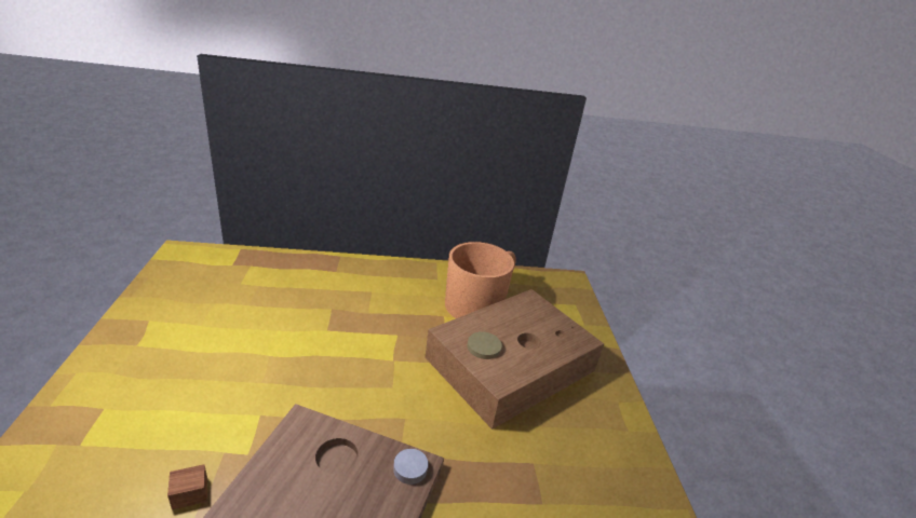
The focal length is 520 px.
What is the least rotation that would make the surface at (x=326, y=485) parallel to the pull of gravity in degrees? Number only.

90

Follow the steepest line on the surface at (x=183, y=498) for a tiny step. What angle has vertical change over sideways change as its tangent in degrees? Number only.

89

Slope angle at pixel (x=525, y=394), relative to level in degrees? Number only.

90

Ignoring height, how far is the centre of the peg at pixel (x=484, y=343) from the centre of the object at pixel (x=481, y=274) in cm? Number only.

15

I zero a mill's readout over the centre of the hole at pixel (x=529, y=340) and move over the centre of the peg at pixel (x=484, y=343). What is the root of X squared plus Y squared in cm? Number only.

6

